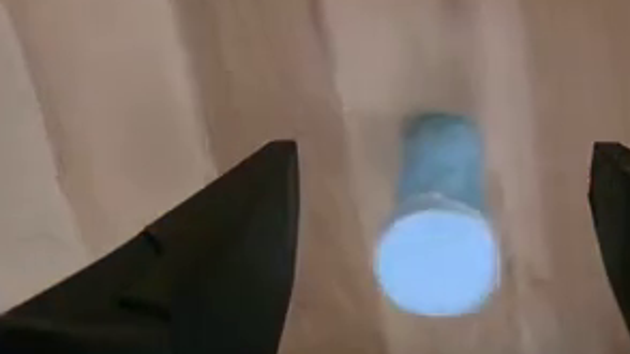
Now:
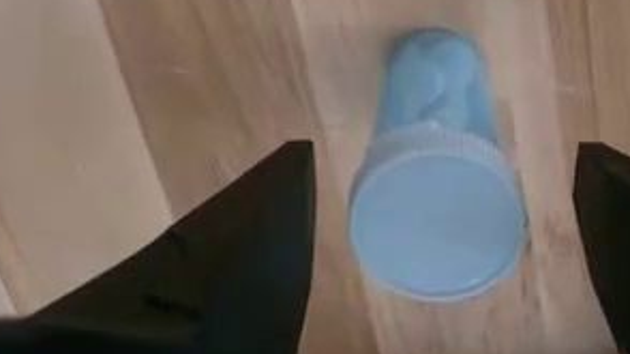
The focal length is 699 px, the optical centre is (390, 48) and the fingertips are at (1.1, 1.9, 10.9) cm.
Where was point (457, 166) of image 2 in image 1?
[456, 221]
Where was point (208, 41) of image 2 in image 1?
[271, 117]
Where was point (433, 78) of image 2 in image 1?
[442, 153]
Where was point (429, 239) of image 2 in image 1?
[432, 273]
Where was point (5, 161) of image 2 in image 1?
[107, 194]
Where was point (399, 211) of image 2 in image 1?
[412, 253]
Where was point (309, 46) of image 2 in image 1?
[349, 125]
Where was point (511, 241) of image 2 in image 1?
[496, 280]
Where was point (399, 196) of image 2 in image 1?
[411, 241]
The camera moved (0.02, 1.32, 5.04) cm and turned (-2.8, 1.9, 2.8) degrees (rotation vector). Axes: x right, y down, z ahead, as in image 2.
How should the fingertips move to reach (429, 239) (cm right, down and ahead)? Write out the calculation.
Match in image 1: (432, 273)
Lens distortion: small, but the point shifts too little to triangulate reliably
Depth by eye ≈ 10.3 cm
Right of the camera = (x - centre x) · depth / focal length = (429 - 390) · 10.3 / 699 = 0.6 cm
Down from the camera = (y - centre y) · depth / focal length = (239 - 48) · 10.3 / 699 = 2.8 cm
Offset = (right, down, depth) - fingertips = (0.6, 2.8, 10.3) - (1.1, 1.9, 10.9) = (-0.5, 0.9, -0.6) cm
Would the fingertips close on that exact spot? yes
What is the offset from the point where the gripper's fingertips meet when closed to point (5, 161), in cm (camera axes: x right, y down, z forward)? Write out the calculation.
Match in image 1: (107, 194)
Lens distortion: small
Corrected for the turn = (107, 194) rotated by (2.8, -1.9, -2.8) degrees = (89, 175)
Shift in x = 89 - 5 = 84 px
Pixels from centre = 89 - 390 = -301 px
Depth = (focal length · move right - pixels from centre · move ahead) / shift = (699 · 0.02 - (-301) · 5.04) / 84 = (13.98 - (-1517.04)) / 84 = 1531.02 / 84 = 18.2 cm
Right of the camera = (x - centre x) · depth / focal length = (5 - 390) · 18.2 / 699 = -10.0 cm
Down from the camera = (y - centre y) · depth / focal length = (161 - 48) · 18.2 / 699 = 2.9 cm
Offset = (right, down, depth) - fingertips = (-10.0, 2.9, 18.2) - (1.1, 1.9, 10.9) = (-11.1, 1.0, 7.3) cm
Would the fingertips close on that exact spot? no
